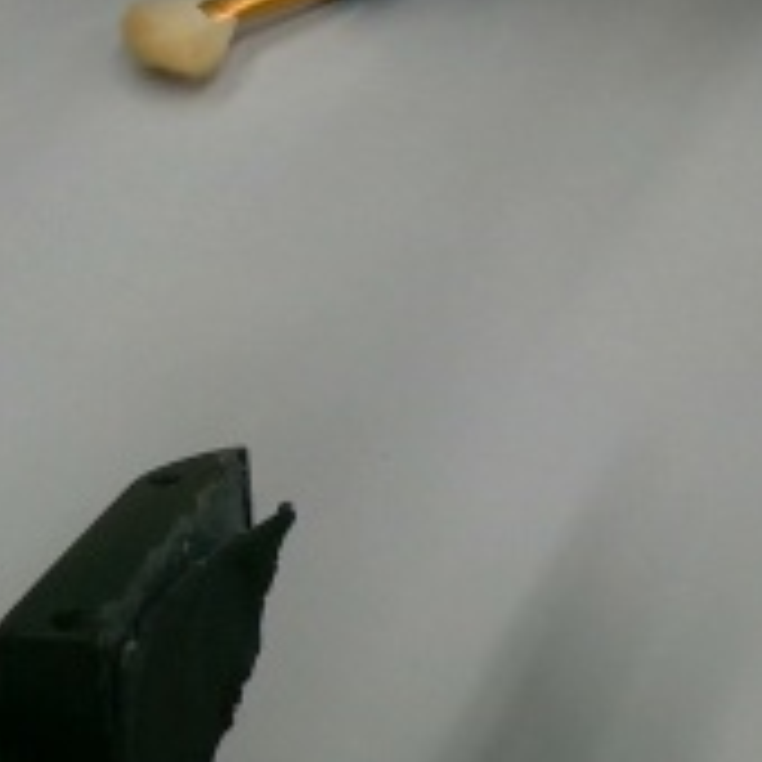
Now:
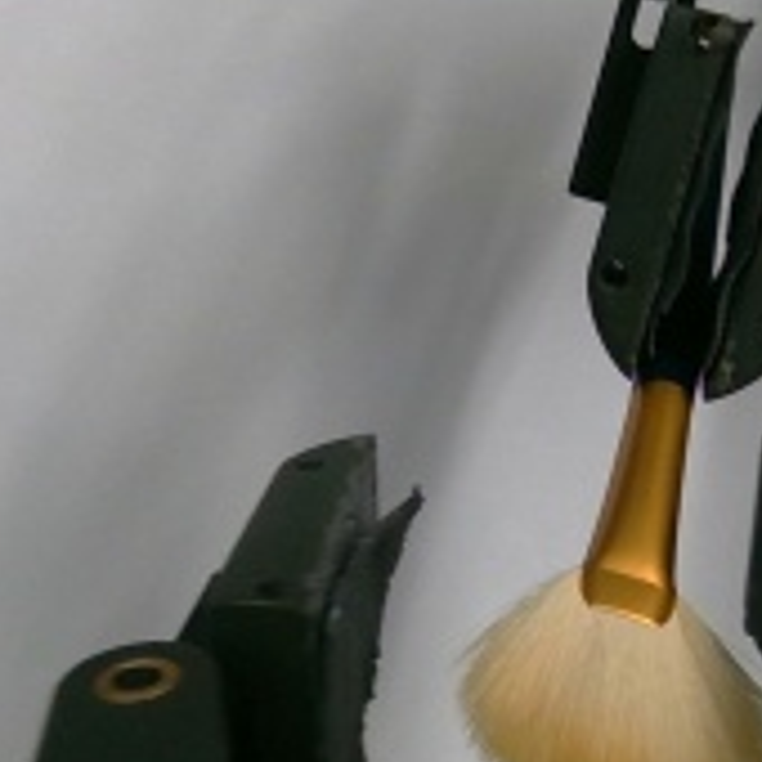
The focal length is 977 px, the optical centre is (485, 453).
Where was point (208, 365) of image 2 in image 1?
[617, 51]
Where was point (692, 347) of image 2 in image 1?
moved
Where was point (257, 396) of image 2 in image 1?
[655, 80]
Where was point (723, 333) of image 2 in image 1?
moved
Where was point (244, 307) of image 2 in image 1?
[651, 19]
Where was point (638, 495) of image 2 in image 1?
moved
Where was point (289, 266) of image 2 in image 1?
[692, 1]
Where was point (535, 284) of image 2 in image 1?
out of view
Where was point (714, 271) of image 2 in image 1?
moved
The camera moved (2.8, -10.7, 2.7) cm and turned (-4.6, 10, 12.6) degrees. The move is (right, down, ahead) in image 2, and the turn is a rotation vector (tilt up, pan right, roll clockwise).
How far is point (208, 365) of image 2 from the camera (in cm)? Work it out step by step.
Match in image 1: (617, 51)
Lens distortion: small
Without the rotation = (617, 51) rotated by (4.6, -10, -12.6) degrees = (346, -45)
Shift in y = -45 - 365 = -410 px
Pixels from centre = -45 - 453 = -498 px
Depth = (focal length × move down - pixels from centre × move ahead) / shift = (977 × (-10.7) - (-498) × 2.7) / (-410) = (-10453.9 - (-1344.6)) / (-410) = -9109.3 / (-410) = 22.2 cm
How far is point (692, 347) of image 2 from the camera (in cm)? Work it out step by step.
Match in image 1: it moved, so can't triangulate
Depth by eye ≈ 11.5 cm
